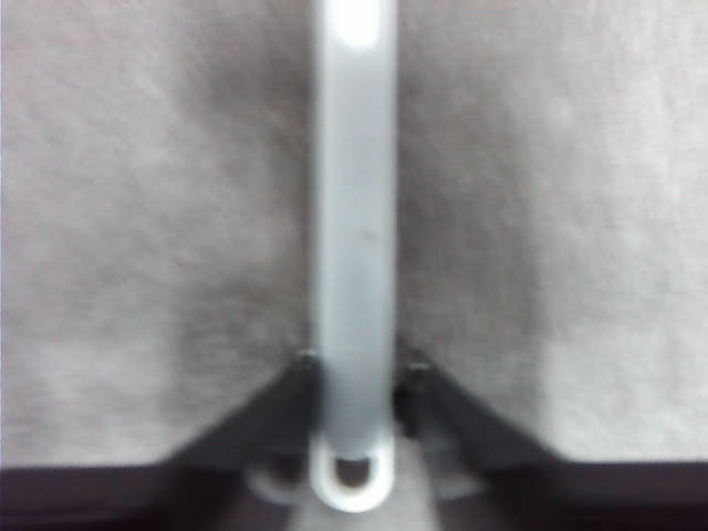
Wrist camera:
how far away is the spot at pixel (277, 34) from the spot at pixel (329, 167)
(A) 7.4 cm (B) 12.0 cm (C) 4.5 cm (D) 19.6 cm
(C)

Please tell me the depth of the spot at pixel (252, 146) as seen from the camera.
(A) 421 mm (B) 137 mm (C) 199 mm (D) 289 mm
(B)

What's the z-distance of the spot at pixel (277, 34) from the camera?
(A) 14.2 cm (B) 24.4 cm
(A)

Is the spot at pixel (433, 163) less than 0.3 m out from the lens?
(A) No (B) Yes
(B)

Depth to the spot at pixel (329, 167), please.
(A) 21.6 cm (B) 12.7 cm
(B)

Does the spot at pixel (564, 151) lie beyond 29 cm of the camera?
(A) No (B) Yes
(A)

